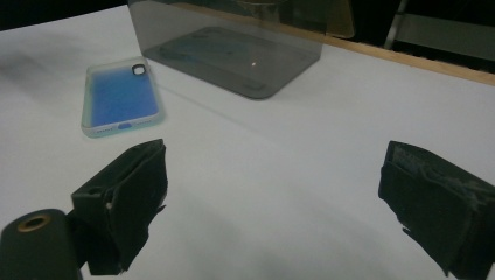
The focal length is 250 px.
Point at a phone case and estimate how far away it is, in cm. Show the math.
Pixel: (120, 109)
Edges: (84, 104), (154, 89)
Apparent size = sqrt((154 - 84)^2 + (104 - 89)^2) = 72 px
Real size ≈ 7.6 cm
Depth = focal length * real size / apparent size = 250 * 7.6 / 72 = 26.4 cm
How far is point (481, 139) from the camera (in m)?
0.237
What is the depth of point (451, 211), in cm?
6.2
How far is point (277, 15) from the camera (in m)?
0.235
